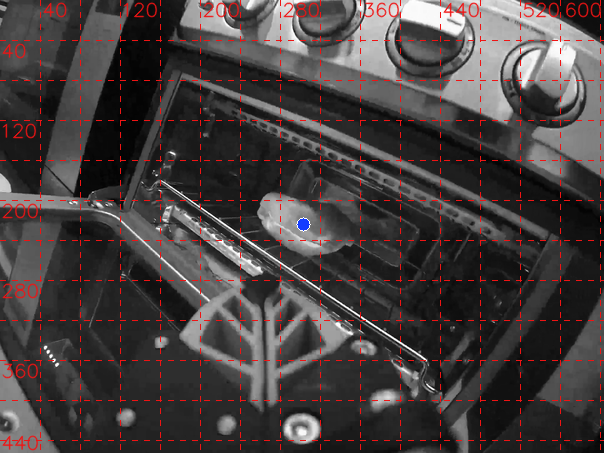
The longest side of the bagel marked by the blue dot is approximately 9.5 cm.
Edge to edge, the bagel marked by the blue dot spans 4.7 cm.
